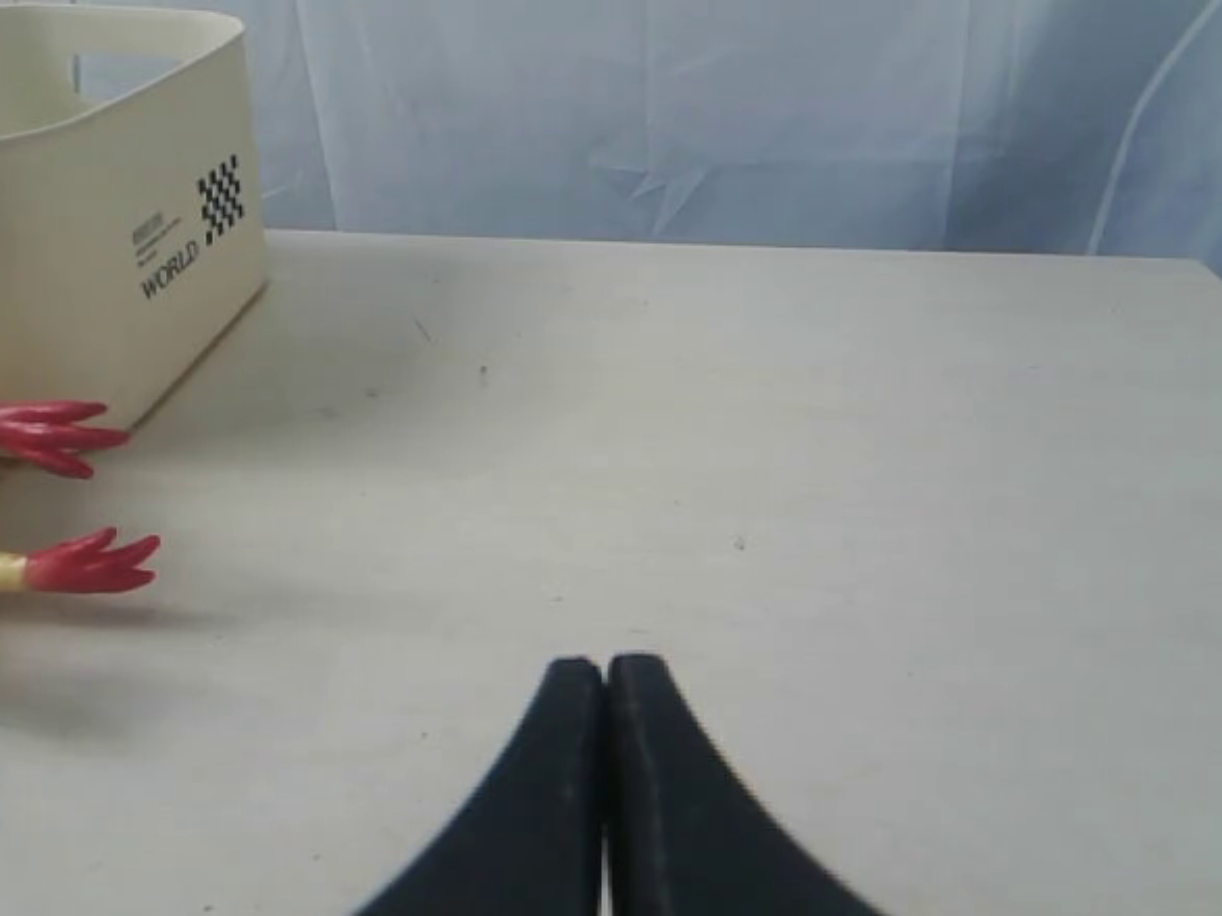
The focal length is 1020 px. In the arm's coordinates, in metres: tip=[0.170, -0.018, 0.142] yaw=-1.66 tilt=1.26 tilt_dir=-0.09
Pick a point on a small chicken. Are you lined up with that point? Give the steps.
Small chicken: pixel (46, 436)
Going straight down, the gripper lands: below the picture
Offset right in the picture ~ -0.179 m
Offset up in the picture ~ 0.198 m
Picture right, in the arm's axes = (cos(yaw), sin(yaw)) = (cos(-1.66), sin(-1.66)) = (-0.089, -0.996)
Picture up, in the arm's axes = (-sin(yaw), cos(yaw)) = (0.996, -0.089)
Move = offset right * picture right + offset up * picture up = -0.179 * (-0.089, -0.996) + 0.198 * (0.996, -0.089) = (0.213, 0.161) m
New position = tip + move = (0.170, -0.018) + (0.213, 0.161) = (0.383, 0.143) m
Distance to move = sqrt(0.213**2 + 0.161**2) = 0.267 m
Lined up (within 0.02 m)? 0.267 >= 0.02, so no
